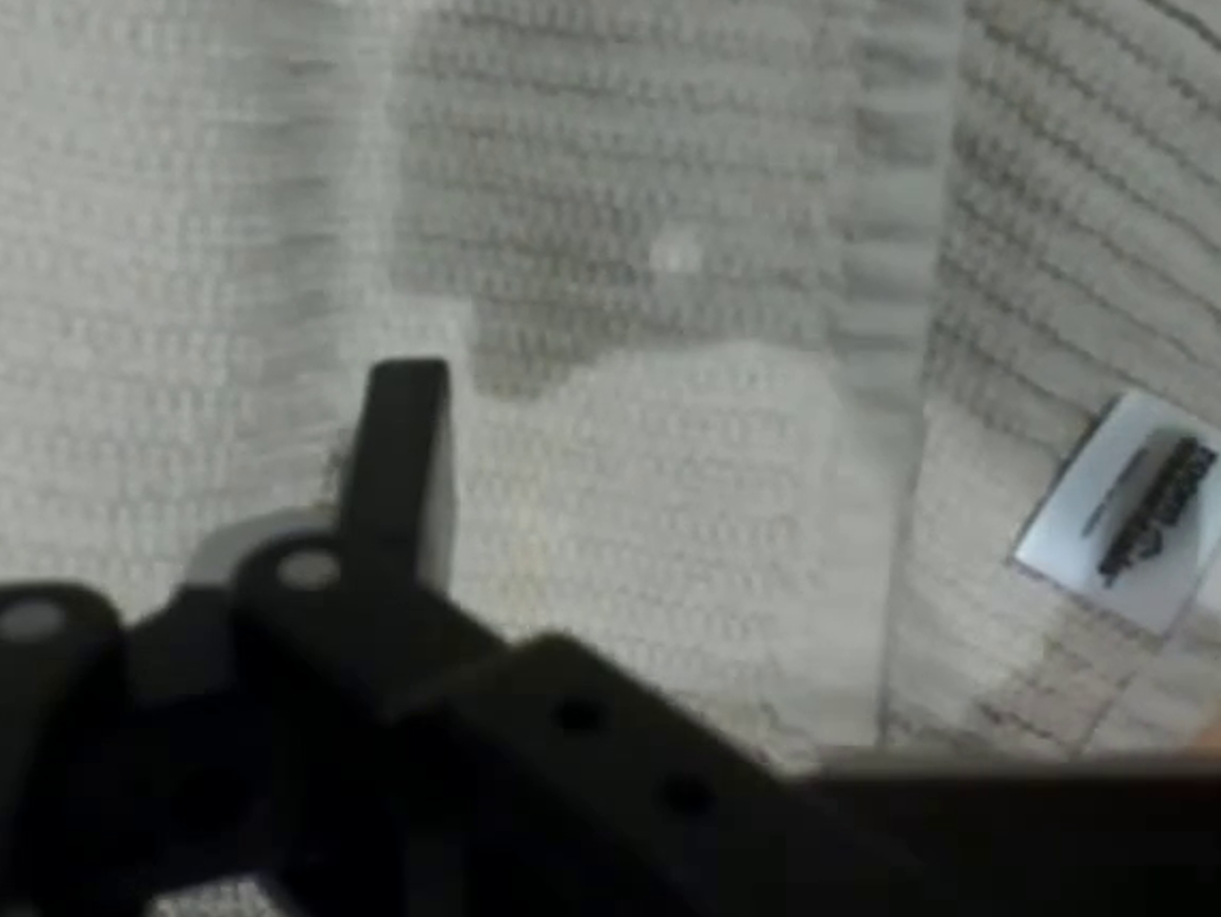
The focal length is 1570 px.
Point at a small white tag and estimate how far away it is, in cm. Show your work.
Location: (1127, 525)
Opposite edges: (1088, 600), (1189, 416)
Size in the image = sqrt((1189 - 1088)^2 + (600 - 416)^2) = 210 px
Real size: about 2.5 cm
Distance = focal length * real size / size in the image = 1570 * 2.5 / 210 = 18.7 cm
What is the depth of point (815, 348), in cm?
17.7
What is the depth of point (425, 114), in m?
0.174
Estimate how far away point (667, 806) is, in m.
0.084
